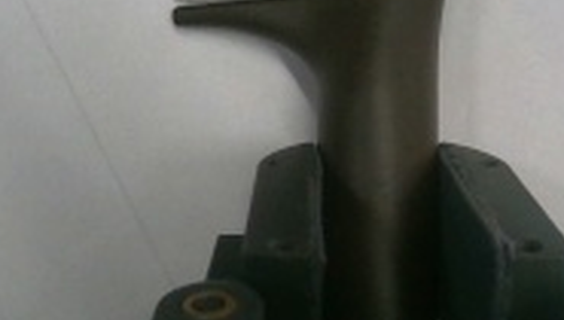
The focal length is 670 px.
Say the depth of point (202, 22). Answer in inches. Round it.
Approximately 5 in

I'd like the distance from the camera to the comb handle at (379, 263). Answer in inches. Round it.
Approximately 3 in

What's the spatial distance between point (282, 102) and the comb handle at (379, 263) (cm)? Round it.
Approximately 4 cm

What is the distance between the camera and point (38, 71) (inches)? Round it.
Approximately 5 in

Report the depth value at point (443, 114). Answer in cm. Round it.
Approximately 11 cm

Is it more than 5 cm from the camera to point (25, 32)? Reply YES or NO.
YES

